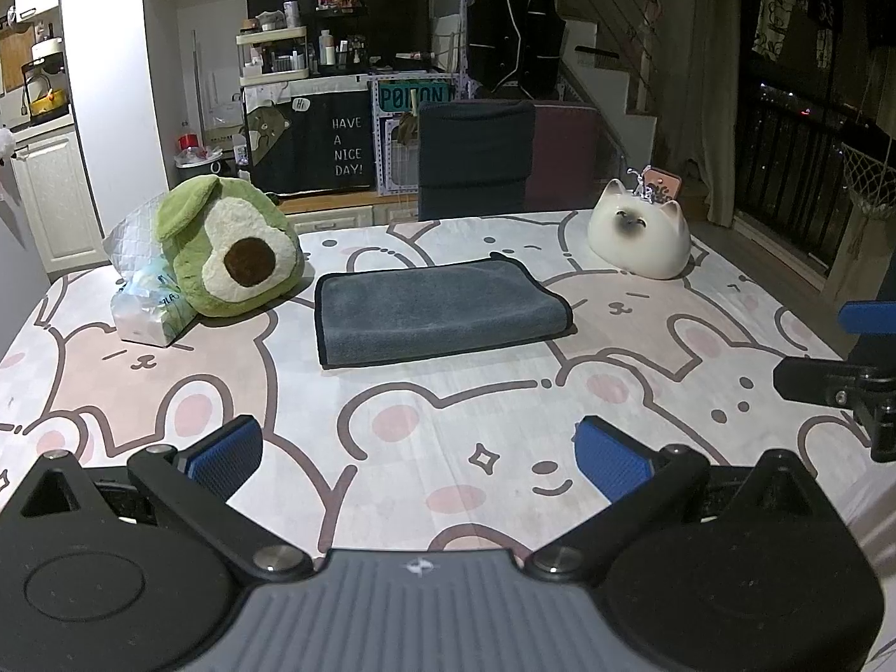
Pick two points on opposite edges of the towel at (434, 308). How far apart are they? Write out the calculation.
Actual span ~ 30.3 cm
Edges: (314, 324), (555, 293)
Apparent span = sqrt((555 - 314)**2 + (324 - 293)**2) = 243 px
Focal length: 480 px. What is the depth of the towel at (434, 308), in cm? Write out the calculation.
Depth = focal length * actual span / apparent span = 480 * 30.3 / 243 = 59.9 cm
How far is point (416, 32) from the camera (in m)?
2.25
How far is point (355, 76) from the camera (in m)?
2.02
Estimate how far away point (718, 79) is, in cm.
238.1
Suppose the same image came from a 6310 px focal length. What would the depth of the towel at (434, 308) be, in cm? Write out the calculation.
Depth = focal length * actual span / apparent span = 6310 * 30.3 / 243 = 786.8 cm
